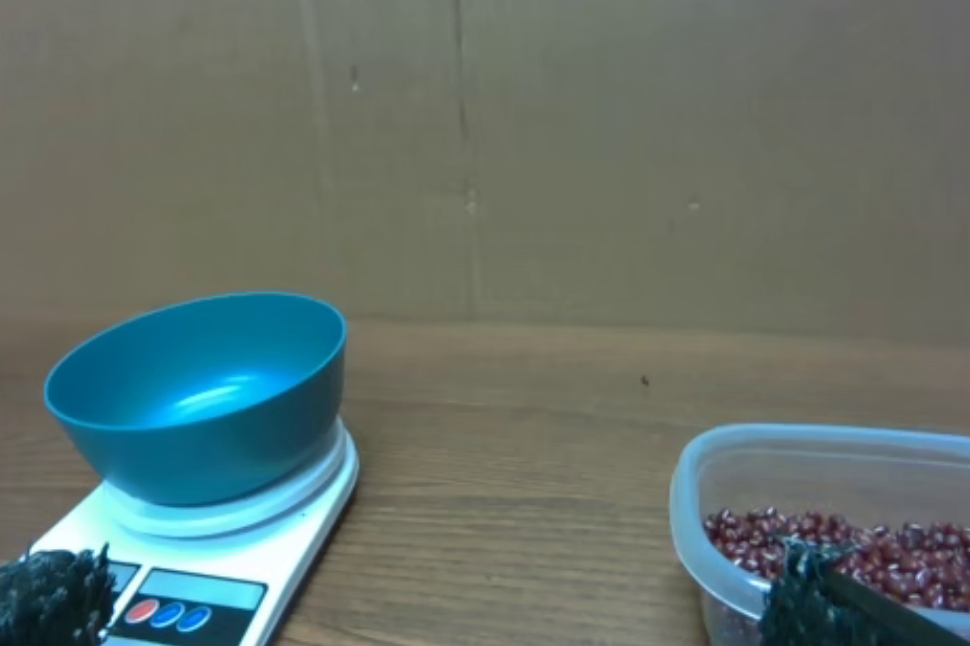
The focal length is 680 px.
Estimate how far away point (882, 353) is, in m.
0.531
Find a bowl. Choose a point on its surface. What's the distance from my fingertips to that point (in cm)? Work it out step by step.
Where the fingertips would meet: pixel (440, 588), depth ≈ 9.5 cm
Bowl: pixel (192, 397), depth ≈ 45.4 cm
Ahead = object depth - fingertip depth = 45.4 - 9.5 = 35.9 cm
Right of the fingertips ≈ -16.6 cm
Down from the fingertips ≈ 0.4 cm
Distance = sqrt(ahead^2 + right^2 + down^2) = sqrt(35.9^2 + (-16.6)^2 + 0.4^2) = 39.6 cm
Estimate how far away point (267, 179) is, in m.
0.659
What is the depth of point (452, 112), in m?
0.584
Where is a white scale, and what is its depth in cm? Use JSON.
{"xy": [211, 563], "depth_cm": 34.4}
